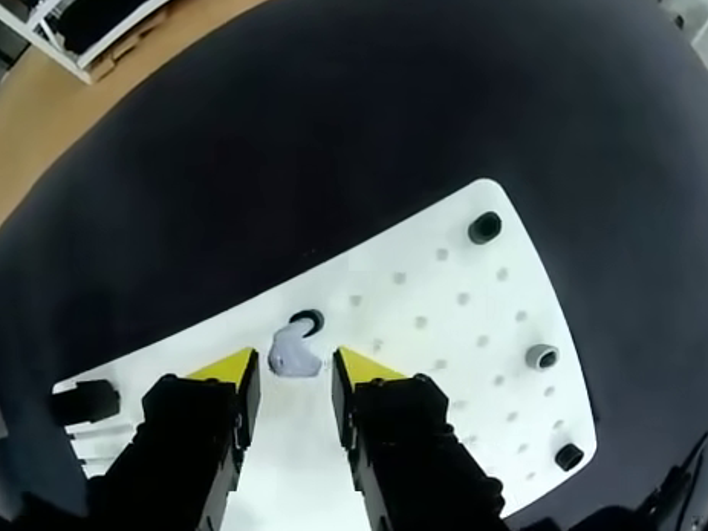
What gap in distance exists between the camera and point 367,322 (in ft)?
0.426

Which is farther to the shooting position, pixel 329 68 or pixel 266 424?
pixel 329 68

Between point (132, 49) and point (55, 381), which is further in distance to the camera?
point (132, 49)

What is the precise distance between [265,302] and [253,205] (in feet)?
0.154

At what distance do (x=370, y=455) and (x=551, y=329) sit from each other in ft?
0.329

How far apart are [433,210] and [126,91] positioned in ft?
5.383

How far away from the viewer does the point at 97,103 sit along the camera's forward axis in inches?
42.97

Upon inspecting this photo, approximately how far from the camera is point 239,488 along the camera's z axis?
125mm

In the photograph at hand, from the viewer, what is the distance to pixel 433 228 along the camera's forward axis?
13.1 cm

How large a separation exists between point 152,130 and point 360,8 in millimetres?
153

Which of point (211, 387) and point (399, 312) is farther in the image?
point (399, 312)

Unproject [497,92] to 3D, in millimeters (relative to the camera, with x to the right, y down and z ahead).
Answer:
(79, -87, 141)

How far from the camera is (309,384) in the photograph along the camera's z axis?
0.424 ft

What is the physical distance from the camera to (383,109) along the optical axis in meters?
0.146

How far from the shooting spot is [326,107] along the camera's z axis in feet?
0.488

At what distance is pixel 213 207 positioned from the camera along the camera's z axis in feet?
0.488

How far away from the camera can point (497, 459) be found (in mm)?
118

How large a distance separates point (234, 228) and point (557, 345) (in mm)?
160

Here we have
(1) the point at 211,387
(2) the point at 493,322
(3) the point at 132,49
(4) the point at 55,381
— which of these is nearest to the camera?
(1) the point at 211,387

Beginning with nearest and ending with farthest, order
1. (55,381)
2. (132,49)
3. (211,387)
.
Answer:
(211,387) < (55,381) < (132,49)

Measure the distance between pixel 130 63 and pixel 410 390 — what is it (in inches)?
72.11

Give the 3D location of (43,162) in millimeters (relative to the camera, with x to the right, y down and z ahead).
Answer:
(-1683, -529, 1090)

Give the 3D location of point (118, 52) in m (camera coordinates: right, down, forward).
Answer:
(-1.205, -1.113, 1.084)
